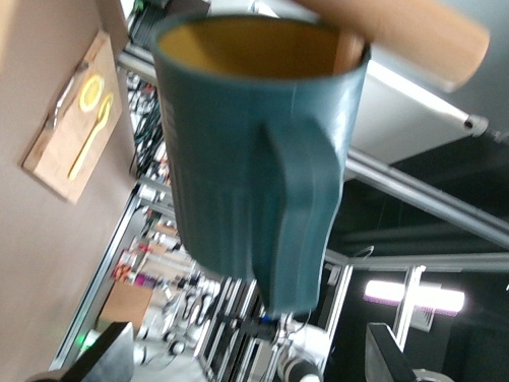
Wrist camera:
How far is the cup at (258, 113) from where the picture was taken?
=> 13.6 cm
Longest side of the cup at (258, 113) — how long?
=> 11.5 cm
